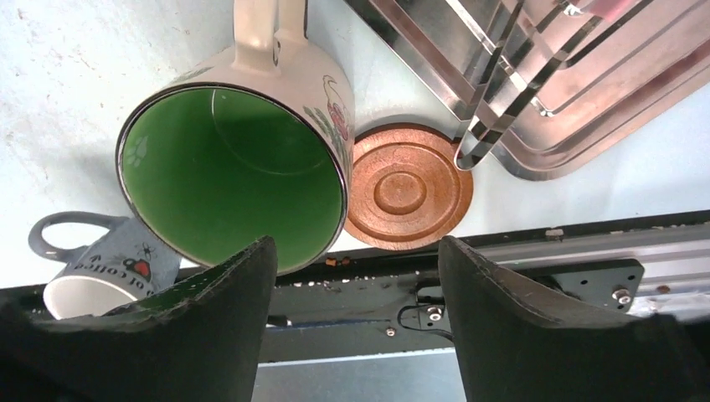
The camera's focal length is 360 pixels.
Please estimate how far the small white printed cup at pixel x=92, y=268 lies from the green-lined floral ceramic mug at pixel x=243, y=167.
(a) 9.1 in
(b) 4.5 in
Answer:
(b)
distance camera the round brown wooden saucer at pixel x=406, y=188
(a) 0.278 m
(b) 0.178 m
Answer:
(a)
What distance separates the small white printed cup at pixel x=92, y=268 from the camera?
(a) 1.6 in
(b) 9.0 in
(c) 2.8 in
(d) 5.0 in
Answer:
(b)
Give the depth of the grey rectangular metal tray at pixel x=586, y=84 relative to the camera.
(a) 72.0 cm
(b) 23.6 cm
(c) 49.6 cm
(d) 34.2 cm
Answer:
(b)
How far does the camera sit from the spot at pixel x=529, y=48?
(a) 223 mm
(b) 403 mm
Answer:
(a)
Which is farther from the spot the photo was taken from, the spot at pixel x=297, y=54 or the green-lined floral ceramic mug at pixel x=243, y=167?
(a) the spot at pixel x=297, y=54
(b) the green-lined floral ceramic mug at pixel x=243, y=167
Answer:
(b)
